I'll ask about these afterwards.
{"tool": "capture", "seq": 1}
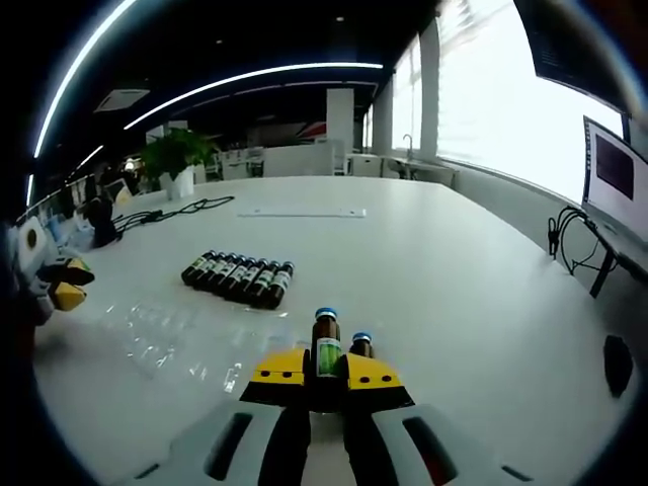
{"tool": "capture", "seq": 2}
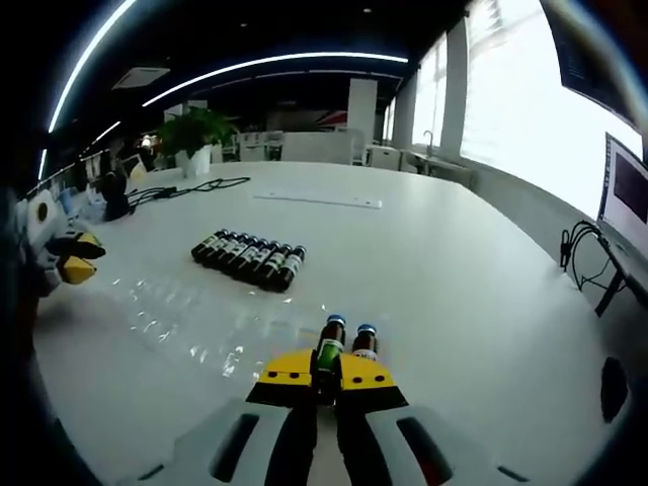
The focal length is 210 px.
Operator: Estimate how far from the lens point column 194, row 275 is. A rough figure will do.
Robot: The depth is 220 millimetres.
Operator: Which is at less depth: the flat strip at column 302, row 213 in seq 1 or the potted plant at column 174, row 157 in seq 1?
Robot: The flat strip.
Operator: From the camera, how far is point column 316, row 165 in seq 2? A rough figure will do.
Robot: Close to 912 millimetres.
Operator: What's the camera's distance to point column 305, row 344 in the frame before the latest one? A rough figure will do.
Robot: It's roughly 169 millimetres from the lens.
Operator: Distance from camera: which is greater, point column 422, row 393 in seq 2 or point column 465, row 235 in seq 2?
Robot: Point column 465, row 235 in seq 2.
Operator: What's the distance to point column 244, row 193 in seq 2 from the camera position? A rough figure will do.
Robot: Somewhere near 505 millimetres.
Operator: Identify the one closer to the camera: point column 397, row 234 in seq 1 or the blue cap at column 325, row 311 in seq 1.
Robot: The blue cap at column 325, row 311 in seq 1 is nearer the lens.
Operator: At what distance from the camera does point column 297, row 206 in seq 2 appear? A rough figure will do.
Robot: Around 430 millimetres.
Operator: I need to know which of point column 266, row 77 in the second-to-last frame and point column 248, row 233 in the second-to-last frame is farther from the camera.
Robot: point column 266, row 77 in the second-to-last frame
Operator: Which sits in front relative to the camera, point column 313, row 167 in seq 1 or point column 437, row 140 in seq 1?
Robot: Point column 313, row 167 in seq 1 is closer.
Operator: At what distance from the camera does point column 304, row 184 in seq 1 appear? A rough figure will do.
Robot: Looks like 795 millimetres.
